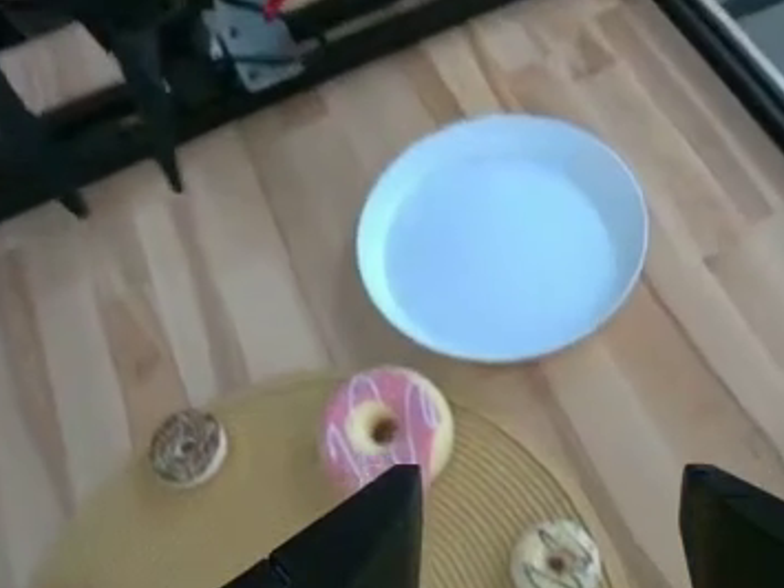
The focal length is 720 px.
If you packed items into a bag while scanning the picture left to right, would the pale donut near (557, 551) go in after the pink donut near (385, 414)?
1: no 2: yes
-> 2
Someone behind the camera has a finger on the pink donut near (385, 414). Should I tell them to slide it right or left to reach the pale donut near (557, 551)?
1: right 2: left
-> 1
